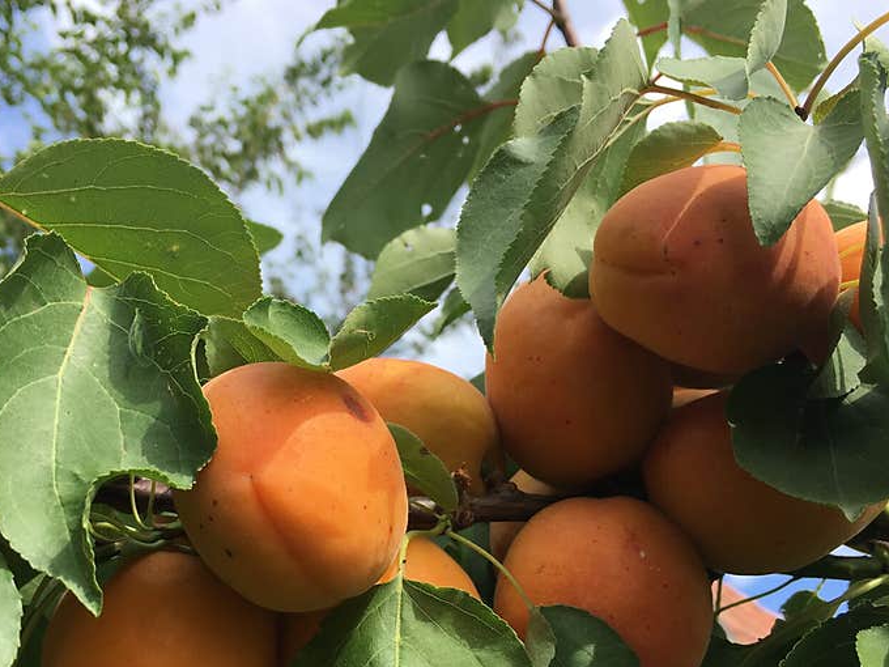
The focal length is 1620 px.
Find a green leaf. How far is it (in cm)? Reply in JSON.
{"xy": [75, 403], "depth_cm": 30.5}
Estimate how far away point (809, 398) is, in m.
0.352
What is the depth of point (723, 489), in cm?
36.2
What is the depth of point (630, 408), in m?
0.379
